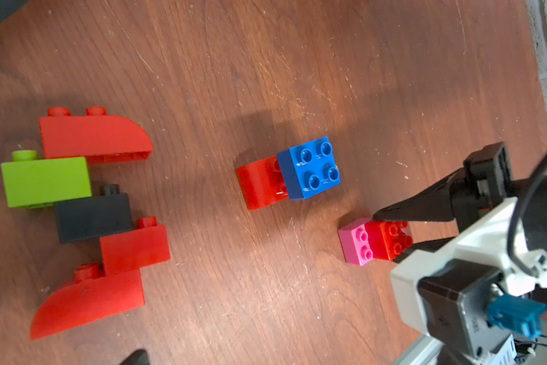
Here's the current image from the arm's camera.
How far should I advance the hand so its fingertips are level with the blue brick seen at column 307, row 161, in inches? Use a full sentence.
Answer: The axial distance from the jaws to the blue brick seen at column 307, row 161 is 4.3 inches.
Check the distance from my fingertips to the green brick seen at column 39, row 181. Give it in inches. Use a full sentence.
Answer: The gap between the jaw tips and the green brick seen at column 39, row 181 is about 5.4 inches.
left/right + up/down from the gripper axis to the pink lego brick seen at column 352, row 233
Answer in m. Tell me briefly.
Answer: Shift 0.050 meters right and 0.059 meters down.
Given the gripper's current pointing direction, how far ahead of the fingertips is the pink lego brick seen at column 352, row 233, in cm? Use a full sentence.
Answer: The approach-axis offset between the TCP and the pink lego brick seen at column 352, row 233 is 15.0 centimeters.
